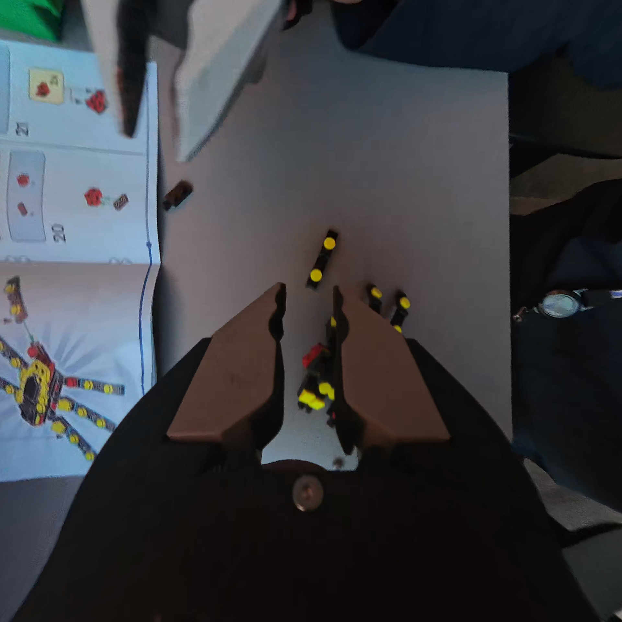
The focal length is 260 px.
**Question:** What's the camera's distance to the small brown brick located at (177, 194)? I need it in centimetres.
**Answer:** roughly 17.0 centimeters

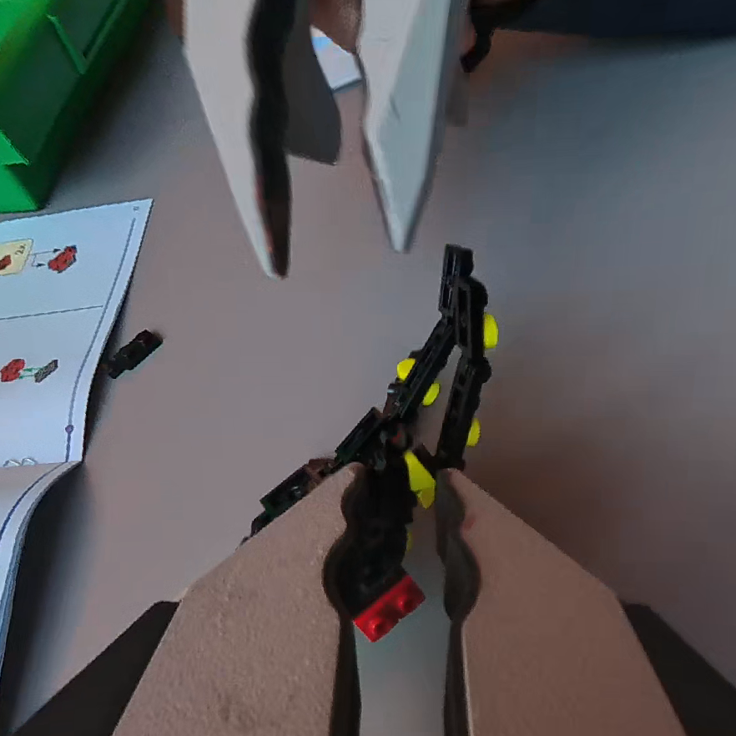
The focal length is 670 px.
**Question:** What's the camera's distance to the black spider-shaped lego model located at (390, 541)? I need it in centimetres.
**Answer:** roughly 14.7 centimeters

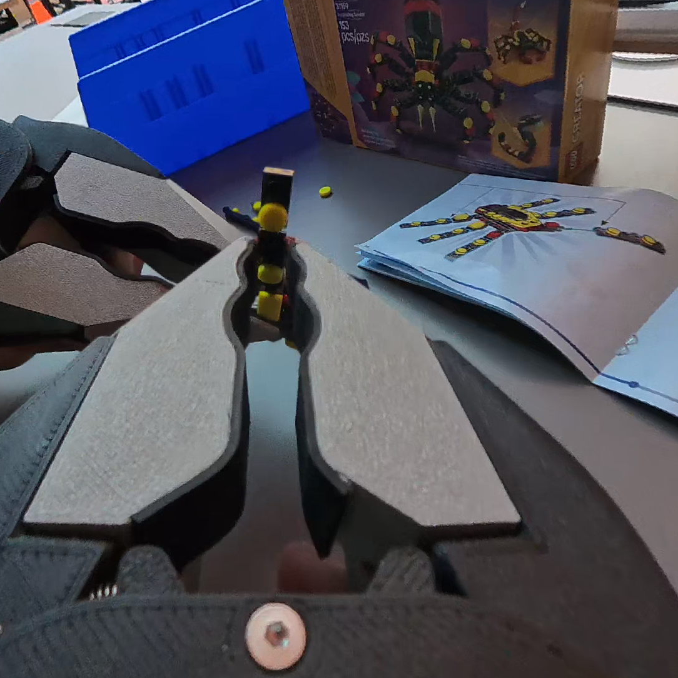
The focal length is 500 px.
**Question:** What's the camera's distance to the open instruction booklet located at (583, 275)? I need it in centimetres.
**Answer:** roughly 22.7 centimeters

